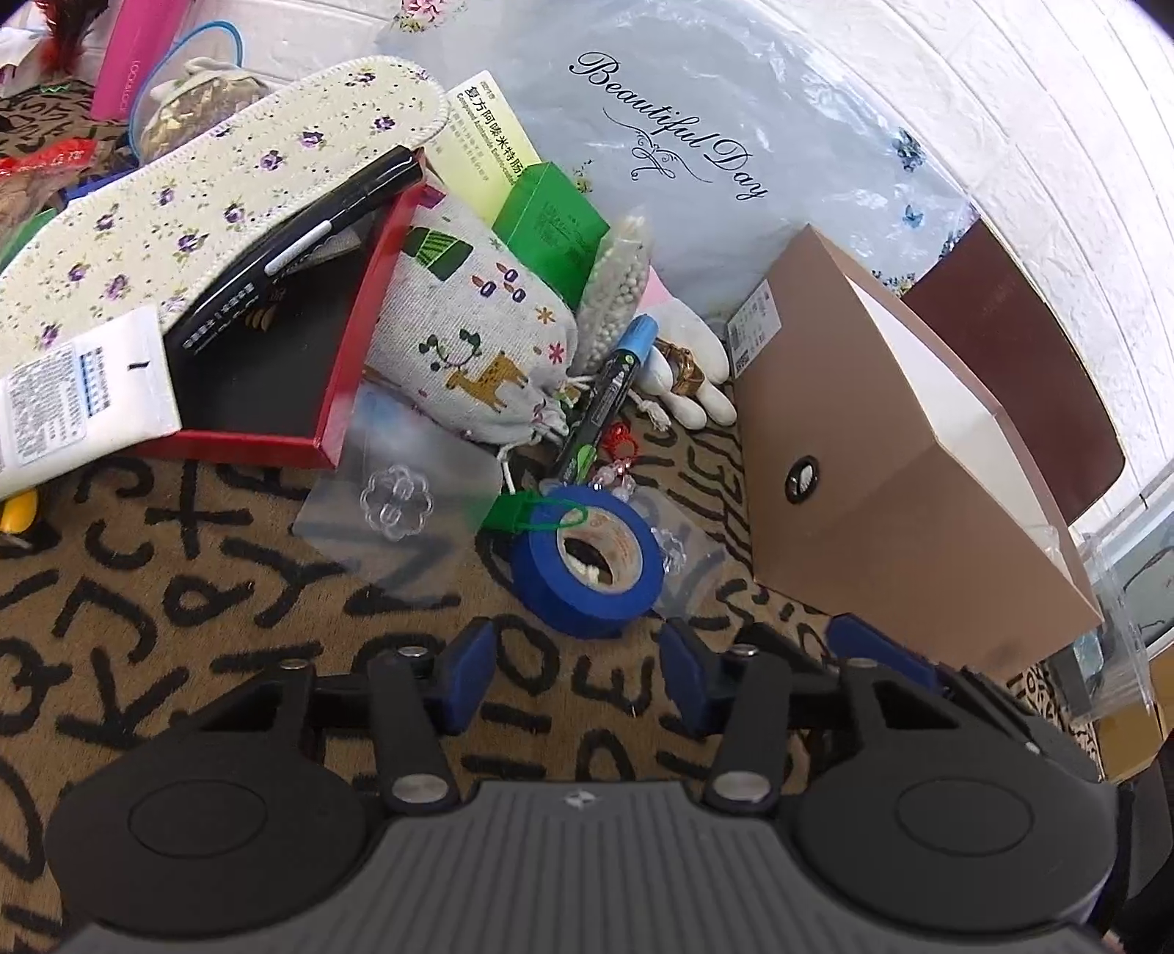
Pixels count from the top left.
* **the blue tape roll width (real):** 5.2 cm
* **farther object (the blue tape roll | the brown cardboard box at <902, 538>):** the brown cardboard box
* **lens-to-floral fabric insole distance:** 12.4 cm
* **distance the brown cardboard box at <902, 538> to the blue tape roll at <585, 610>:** 15.6 cm
